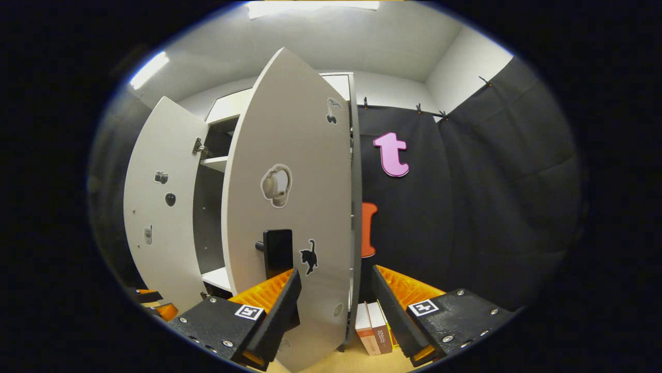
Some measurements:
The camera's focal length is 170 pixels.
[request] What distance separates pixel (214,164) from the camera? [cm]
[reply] It's roughly 46 centimeters from the lens.
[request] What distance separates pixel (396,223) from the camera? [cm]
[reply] It's roughly 78 centimeters from the lens.
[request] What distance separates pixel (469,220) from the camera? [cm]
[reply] It's roughly 64 centimeters from the lens.
